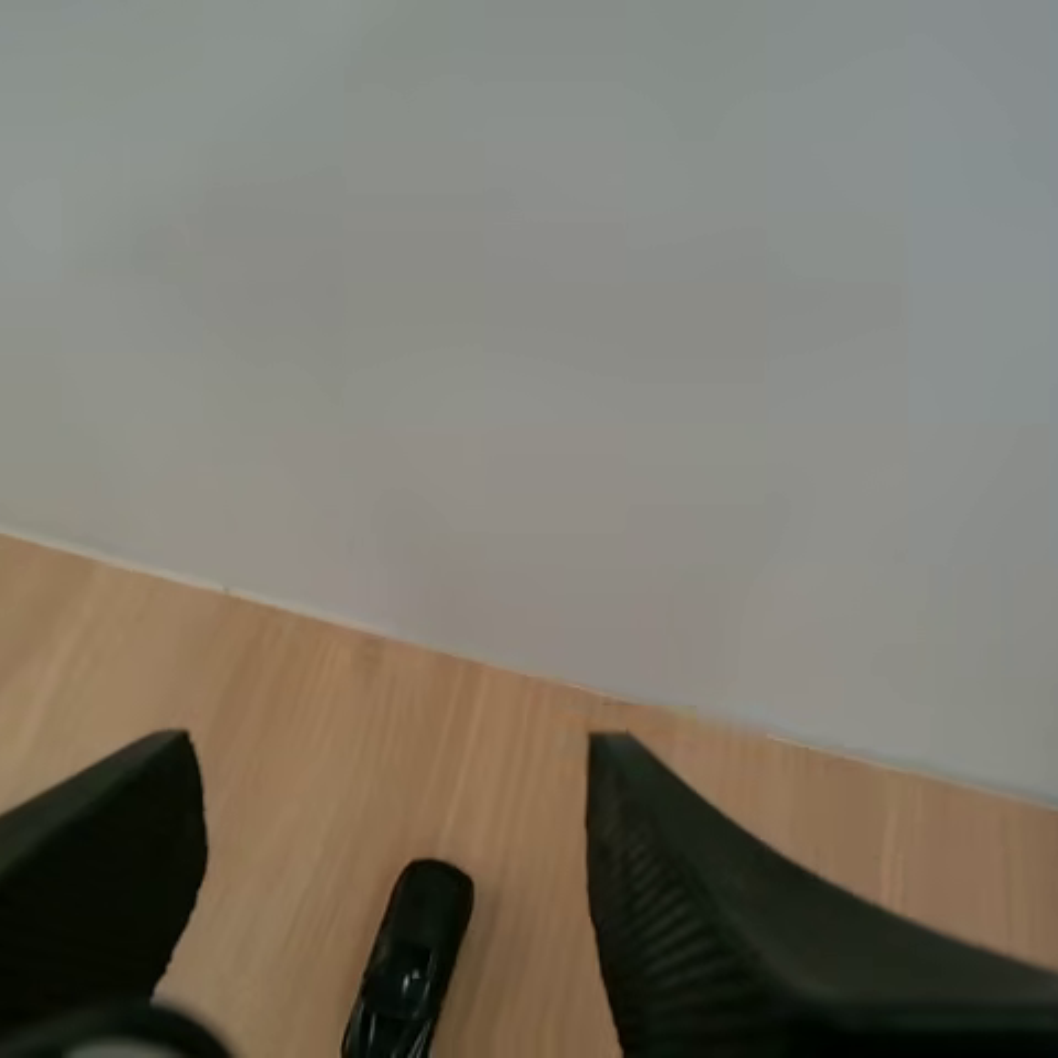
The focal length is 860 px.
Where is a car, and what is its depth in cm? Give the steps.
Position in the image: (393, 1015)
Edges: (371, 952), (449, 976)
Apparent size = sqrt((449 - 371)**2 + (976 - 952)**2) = 82 px
Actual size ~ 2.6 cm
Distance = focal length * actual size / apparent size = 860 * 2.6 / 82 = 27.3 cm
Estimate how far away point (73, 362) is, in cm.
28.1
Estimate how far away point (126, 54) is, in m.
0.19
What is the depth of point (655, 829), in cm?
9.1
